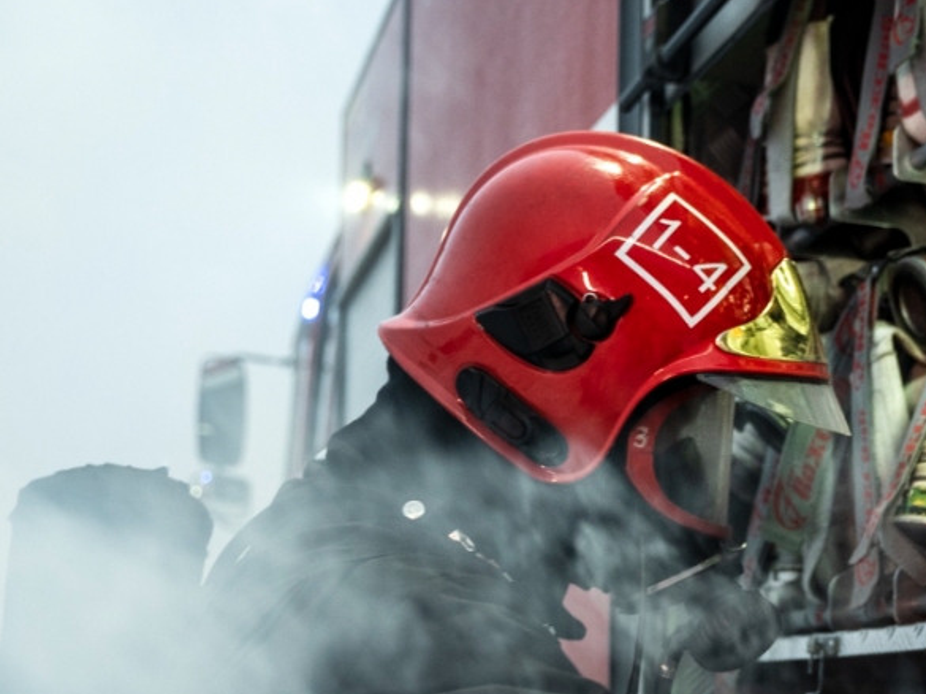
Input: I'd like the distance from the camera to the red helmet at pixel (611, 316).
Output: Somewhere near 117.7 centimetres.
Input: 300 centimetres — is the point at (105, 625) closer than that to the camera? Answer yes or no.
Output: yes
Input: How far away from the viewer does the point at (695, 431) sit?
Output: Looks like 123.5 centimetres.
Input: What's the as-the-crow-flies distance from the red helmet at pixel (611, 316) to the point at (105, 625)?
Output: roughly 43.6 centimetres
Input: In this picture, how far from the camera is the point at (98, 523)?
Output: Roughly 107.8 centimetres from the viewpoint.
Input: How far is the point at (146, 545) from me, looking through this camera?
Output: Its depth is about 112.5 centimetres.
